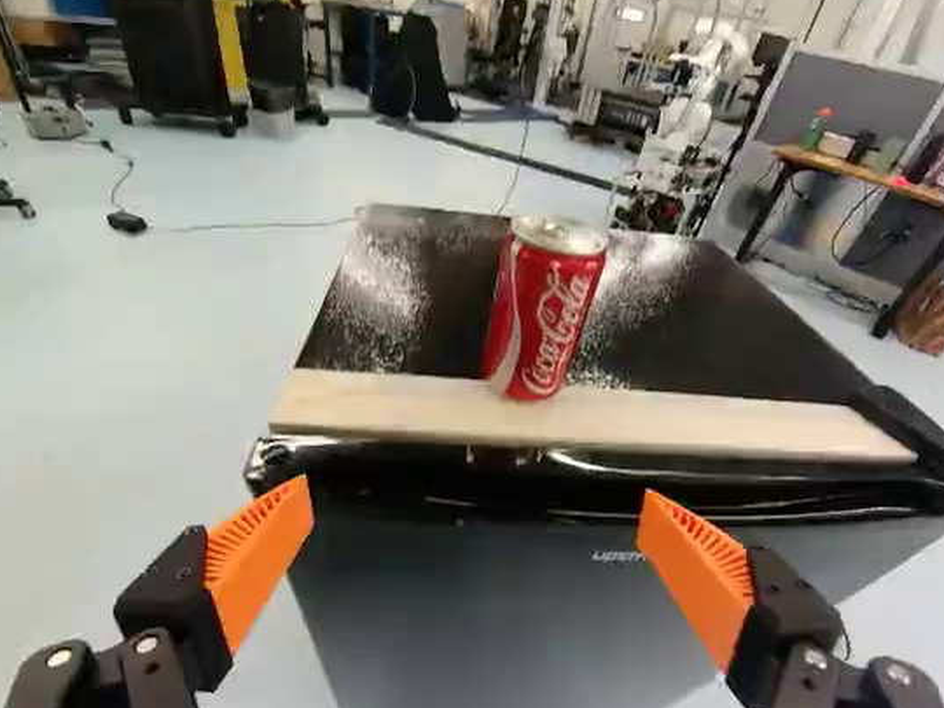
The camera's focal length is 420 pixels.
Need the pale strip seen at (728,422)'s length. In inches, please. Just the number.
16.8

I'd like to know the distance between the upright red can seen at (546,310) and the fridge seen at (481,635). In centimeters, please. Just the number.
28.4

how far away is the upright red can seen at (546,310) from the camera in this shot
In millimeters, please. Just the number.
234

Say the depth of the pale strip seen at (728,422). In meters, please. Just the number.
0.291

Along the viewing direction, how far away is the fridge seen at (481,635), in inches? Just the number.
14.2

